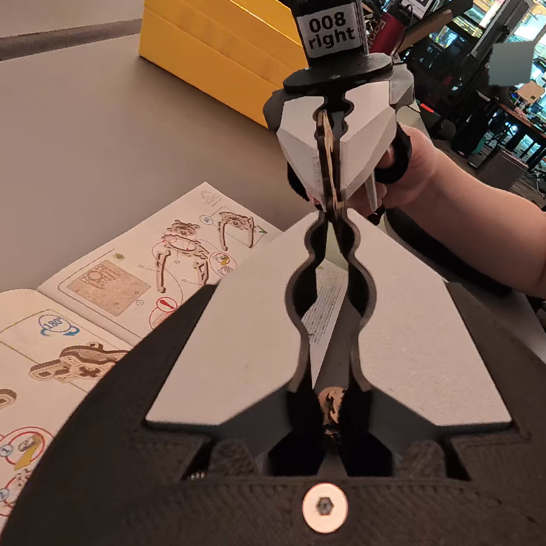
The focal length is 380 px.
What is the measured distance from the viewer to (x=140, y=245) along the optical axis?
240 millimetres

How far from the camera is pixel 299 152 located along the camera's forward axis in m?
0.174

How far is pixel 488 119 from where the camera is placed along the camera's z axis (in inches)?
142.17

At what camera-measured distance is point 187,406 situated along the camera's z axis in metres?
0.073

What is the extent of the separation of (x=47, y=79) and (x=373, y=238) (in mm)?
329

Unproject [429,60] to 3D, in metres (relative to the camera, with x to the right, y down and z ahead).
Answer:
(1.009, -1.368, 2.182)

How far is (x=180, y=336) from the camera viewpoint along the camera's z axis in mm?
87

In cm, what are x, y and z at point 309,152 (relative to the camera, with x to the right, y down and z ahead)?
(1.8, -5.5, 16.5)

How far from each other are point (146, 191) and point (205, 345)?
0.719 ft

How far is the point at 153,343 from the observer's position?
87mm

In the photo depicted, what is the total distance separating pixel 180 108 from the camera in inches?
15.28

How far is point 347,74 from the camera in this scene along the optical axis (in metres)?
0.216

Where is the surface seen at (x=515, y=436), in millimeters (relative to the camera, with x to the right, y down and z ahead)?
(41, 27, 58)

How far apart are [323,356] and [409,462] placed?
180 millimetres

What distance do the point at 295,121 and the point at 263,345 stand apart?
150 millimetres

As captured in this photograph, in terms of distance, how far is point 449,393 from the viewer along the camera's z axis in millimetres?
66

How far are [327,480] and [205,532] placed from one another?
17 millimetres
